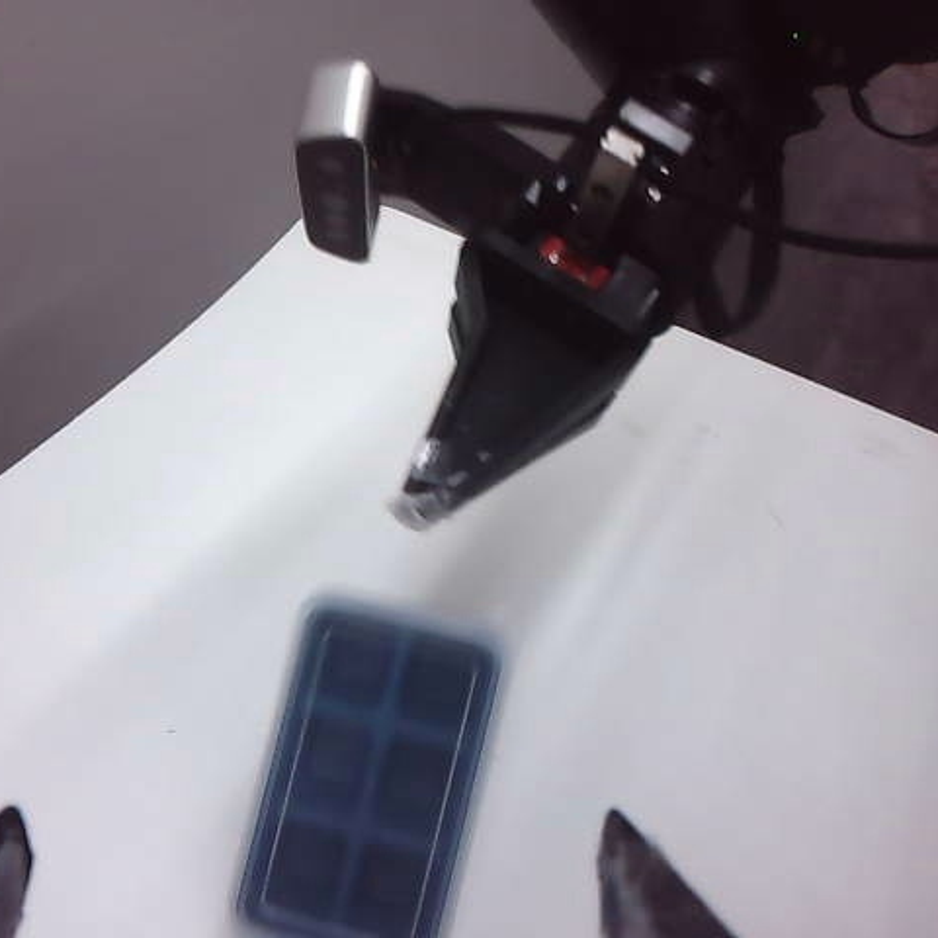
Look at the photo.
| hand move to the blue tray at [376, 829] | 1 mm right, 167 mm down, 135 mm forward |
